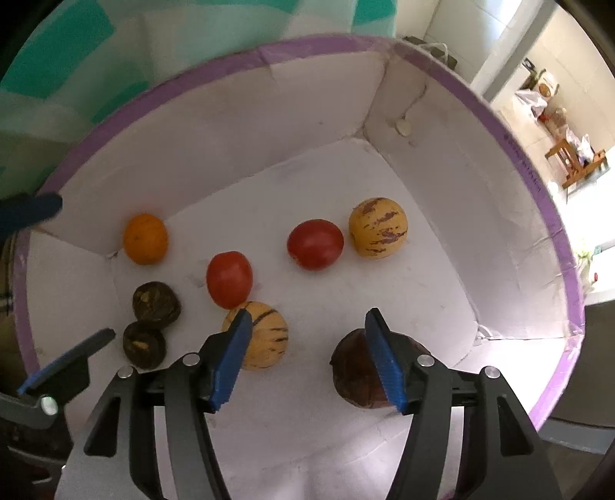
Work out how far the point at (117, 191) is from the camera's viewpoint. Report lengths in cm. 12.2 cm.
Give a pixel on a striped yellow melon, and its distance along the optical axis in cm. (265, 339), 12.6 cm
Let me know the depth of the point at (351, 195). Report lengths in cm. 19.4 cm.
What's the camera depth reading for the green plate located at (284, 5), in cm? Not in the image.
